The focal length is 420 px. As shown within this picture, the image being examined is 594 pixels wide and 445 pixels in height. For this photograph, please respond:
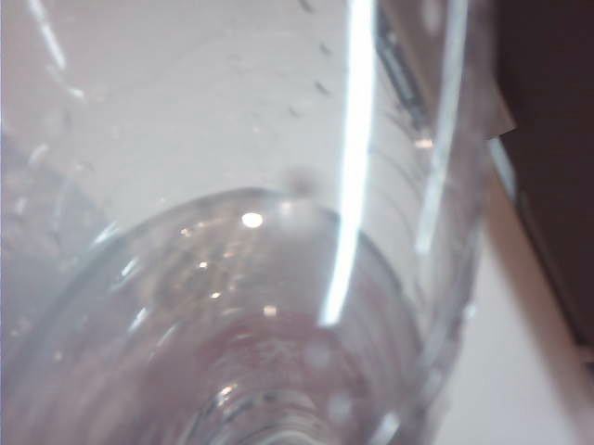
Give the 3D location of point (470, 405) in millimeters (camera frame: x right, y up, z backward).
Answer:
(143, -157, -361)

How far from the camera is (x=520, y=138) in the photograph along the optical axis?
19.38 inches

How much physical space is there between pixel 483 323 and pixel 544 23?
309 millimetres

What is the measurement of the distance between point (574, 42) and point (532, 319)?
0.298 meters

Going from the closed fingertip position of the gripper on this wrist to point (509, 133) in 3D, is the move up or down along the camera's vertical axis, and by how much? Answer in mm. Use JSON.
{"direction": "up", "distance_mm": 140}

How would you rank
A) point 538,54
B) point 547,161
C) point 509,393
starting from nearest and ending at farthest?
point 509,393
point 538,54
point 547,161

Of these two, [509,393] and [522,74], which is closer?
[509,393]

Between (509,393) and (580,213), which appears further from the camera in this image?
(580,213)

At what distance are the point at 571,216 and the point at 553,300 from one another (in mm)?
116

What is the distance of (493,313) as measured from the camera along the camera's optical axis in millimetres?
428

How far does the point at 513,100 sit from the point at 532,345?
0.896 feet

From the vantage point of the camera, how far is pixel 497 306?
0.440 m

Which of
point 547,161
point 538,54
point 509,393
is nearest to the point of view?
point 509,393

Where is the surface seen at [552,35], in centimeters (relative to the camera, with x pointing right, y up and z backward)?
(25.4, 18.9, -42.9)

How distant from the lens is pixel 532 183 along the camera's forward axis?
0.507m

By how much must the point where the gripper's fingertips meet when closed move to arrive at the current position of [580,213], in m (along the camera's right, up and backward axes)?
(0.329, 0.046, -0.392)

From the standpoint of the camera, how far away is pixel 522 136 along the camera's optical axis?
489 mm

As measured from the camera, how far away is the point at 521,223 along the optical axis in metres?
0.537

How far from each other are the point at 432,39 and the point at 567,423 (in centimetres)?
46.4

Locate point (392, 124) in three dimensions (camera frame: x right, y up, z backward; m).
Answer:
(0.084, 0.091, -0.397)

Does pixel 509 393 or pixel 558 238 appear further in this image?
pixel 558 238

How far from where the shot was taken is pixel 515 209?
53.9cm

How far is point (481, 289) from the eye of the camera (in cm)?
42.5

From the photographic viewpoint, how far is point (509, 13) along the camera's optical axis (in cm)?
44.5

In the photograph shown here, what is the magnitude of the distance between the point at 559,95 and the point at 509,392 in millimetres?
310

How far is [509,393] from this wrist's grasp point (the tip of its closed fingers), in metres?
0.397
